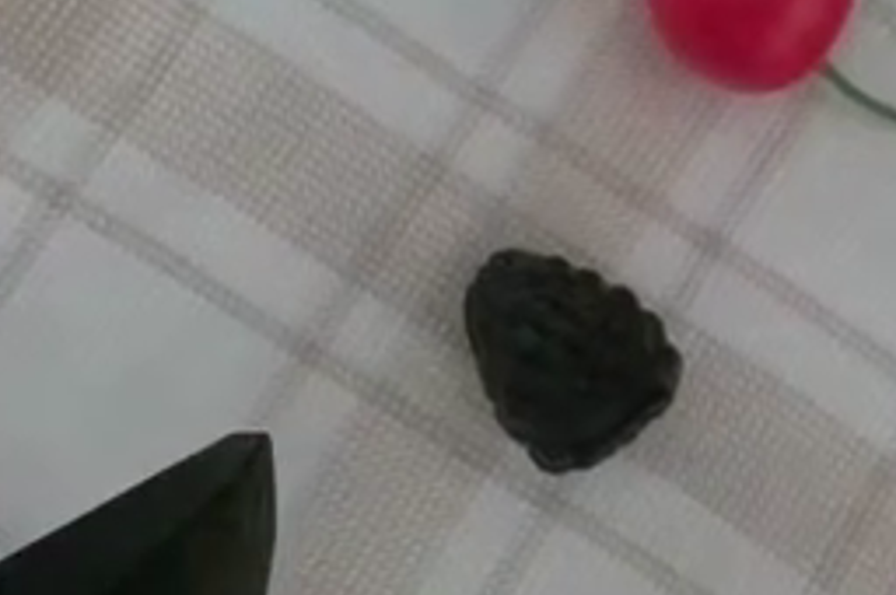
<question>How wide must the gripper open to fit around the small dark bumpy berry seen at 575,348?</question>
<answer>I'd put it at 27 millimeters.</answer>
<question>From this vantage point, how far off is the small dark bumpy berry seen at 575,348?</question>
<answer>130 millimeters.</answer>
